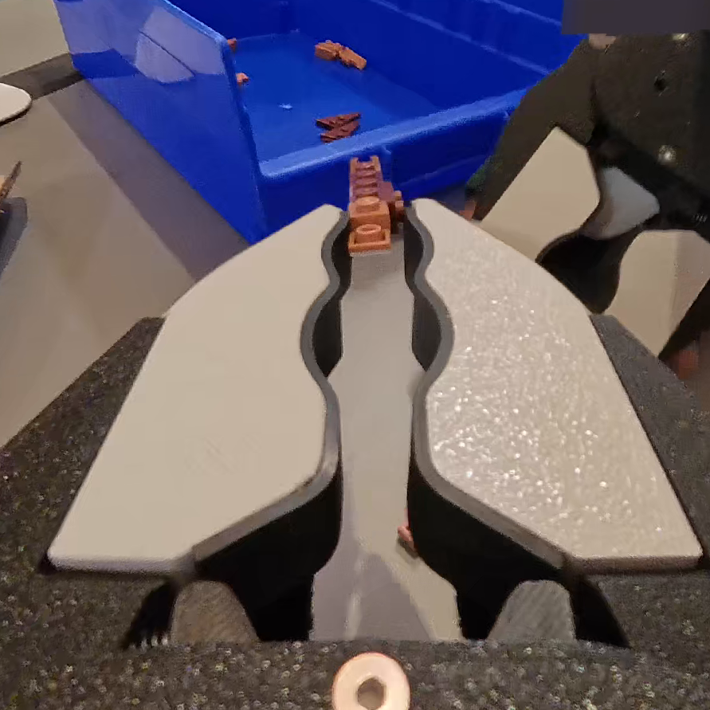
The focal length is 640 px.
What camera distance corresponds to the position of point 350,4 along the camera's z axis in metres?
0.45

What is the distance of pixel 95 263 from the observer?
286mm

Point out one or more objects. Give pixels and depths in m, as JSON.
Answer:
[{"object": "blue bin", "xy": [192, 65], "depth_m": 0.247}, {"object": "reddish-brown brick assembly", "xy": [370, 214], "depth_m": 0.126}]

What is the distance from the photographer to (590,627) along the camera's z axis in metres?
0.07

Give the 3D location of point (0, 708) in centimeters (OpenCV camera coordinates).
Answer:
(-2.9, 2.8, 5.9)

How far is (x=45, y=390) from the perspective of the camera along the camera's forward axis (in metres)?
0.23

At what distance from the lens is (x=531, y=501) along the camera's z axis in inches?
2.80

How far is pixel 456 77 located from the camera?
15.62 inches

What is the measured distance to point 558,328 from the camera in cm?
9.2

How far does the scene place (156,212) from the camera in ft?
1.04

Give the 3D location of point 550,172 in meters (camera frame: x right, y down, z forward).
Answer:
(0.063, -0.060, 0.197)
